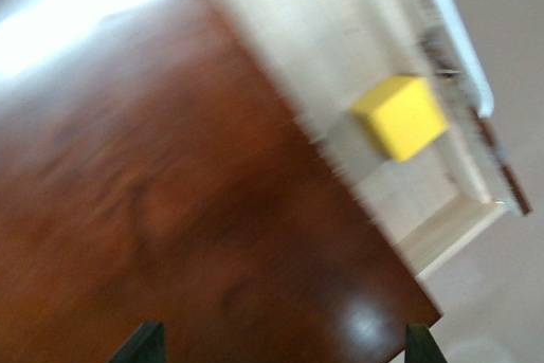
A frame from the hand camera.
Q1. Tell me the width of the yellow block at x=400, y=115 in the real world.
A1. Something like 2.4 inches.

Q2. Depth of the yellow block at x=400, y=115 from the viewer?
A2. Looks like 12.8 inches.

